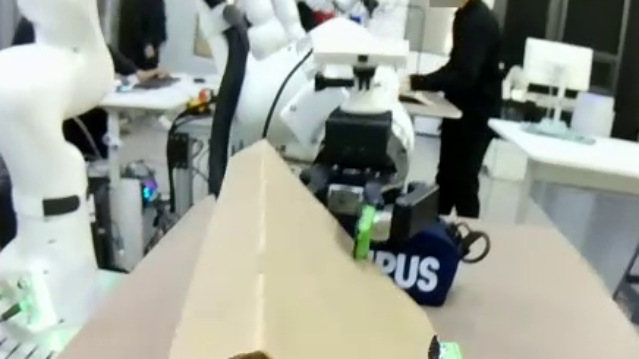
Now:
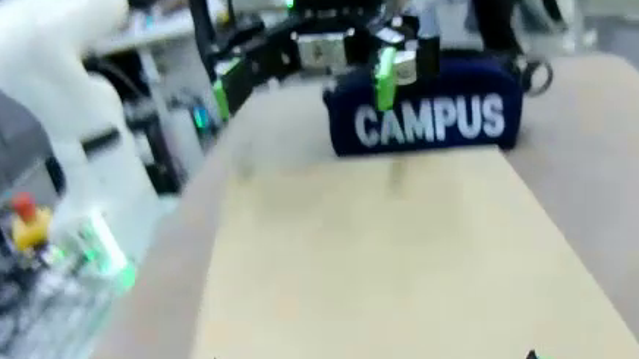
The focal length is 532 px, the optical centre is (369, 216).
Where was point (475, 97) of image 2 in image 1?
[416, 256]
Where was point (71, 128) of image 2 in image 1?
[36, 183]
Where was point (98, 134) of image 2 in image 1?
[60, 196]
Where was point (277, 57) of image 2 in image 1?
moved
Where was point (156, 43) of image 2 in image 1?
[125, 109]
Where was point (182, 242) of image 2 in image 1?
[119, 325]
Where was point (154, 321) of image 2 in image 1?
out of view
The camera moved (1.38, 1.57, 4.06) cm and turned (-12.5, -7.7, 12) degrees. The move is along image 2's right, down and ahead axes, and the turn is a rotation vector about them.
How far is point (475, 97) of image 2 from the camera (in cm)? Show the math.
In image 1: (416, 256)
Lens distortion: small
Without the rotation = (416, 256) rotated by (12.5, 7.7, -12) degrees = (485, 121)
Shift in y = 121 - 97 = 24 px
Pixels from centre = 121 - 216 = -95 px
Depth = (focal length * move down - pixels from centre * move ahead) / shift = (532 * 1.57 - (-95) * 4.06) / 24 = (835.24 - (-385.7)) / 24 = 1220.94 / 24 = 50.9 cm
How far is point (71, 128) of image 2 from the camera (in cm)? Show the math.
In image 1: (36, 183)
Lens distortion: too large to triangulate
Estimated depth ~ 58.0 cm
